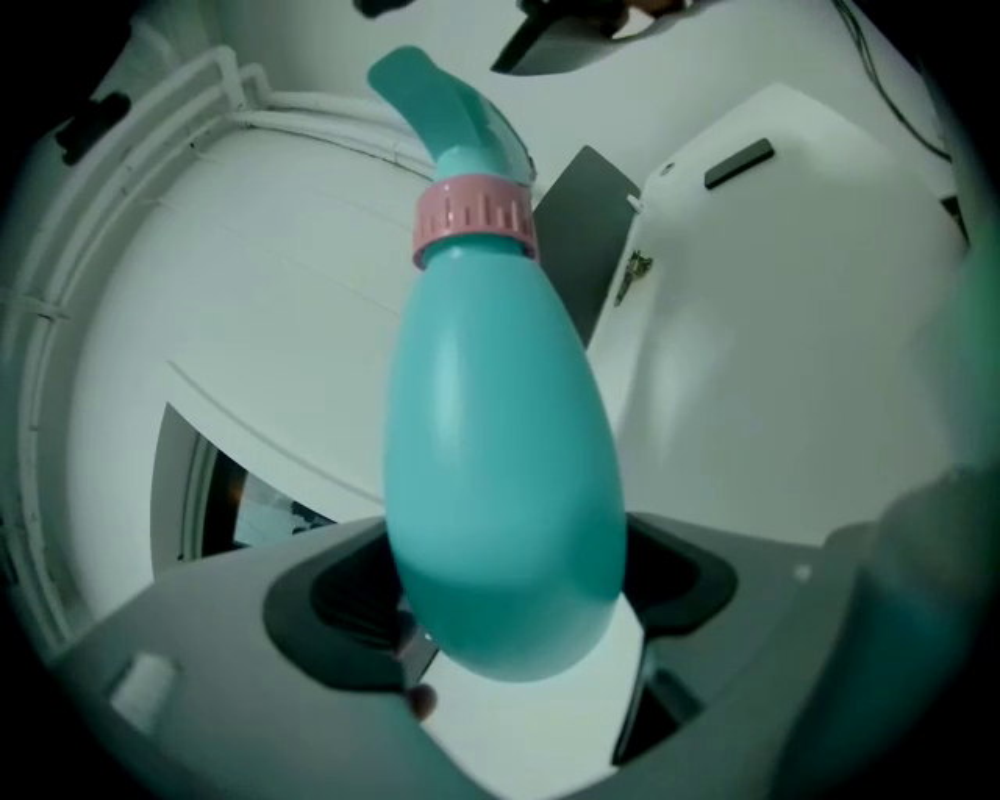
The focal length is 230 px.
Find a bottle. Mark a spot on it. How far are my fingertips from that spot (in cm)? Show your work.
Where the fingertips would meet: at (520, 506), depth ≈ 11.0 cm
Bottle: at (505, 510), depth ≈ 5.7 cm
Ahead = object depth − fingertip depth = 5.7 − 11.0 = -5.3 cm
Right of the fingertips ≈ -0.8 cm
Down from the fingertips ≈ -2.5 cm
Distance = √(ahead² + right² + down²) = √((-5.3)² + (-0.8)² + (-2.5)²) = 5.9 cm
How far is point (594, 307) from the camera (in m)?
0.474
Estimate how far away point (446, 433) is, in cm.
6.0
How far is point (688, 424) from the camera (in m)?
0.218
